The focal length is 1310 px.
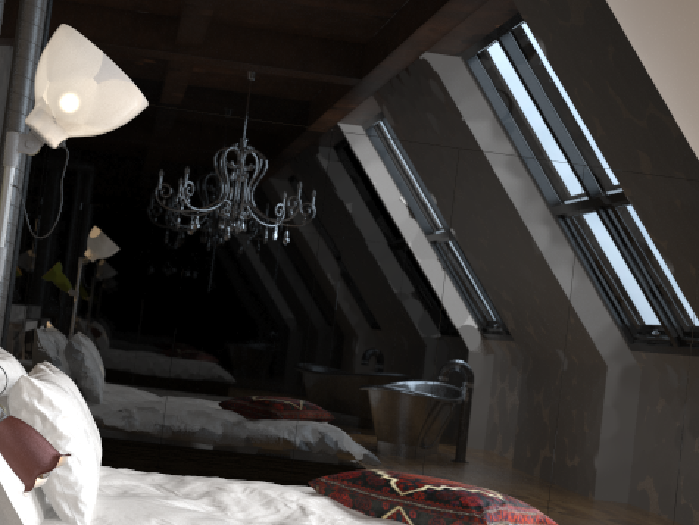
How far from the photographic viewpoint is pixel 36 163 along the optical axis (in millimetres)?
6327

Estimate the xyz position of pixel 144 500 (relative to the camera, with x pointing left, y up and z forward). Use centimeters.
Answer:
(58, -68, 368)

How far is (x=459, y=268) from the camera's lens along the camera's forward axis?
22.0 ft

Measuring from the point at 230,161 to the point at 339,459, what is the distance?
159cm

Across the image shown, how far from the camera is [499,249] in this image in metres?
6.74

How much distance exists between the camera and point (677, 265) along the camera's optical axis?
22.7 ft

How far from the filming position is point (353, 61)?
261 inches

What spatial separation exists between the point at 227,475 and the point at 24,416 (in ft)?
10.5

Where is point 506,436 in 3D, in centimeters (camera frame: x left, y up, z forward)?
(-79, -88, 672)

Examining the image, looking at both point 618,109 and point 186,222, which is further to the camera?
point 618,109

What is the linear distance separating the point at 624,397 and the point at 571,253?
0.78 meters

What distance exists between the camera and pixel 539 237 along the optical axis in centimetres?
679

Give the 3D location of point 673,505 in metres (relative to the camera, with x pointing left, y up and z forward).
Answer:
(-1.64, -1.24, 6.86)

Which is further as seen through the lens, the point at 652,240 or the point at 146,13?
the point at 652,240

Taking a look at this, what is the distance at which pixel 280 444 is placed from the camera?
6502 mm

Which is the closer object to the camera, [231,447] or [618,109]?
[231,447]

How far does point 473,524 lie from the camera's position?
4.18m

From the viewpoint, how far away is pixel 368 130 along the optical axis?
21.8 feet

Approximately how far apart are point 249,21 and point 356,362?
5.92ft

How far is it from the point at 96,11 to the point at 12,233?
1.21 meters

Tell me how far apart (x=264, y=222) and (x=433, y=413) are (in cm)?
129
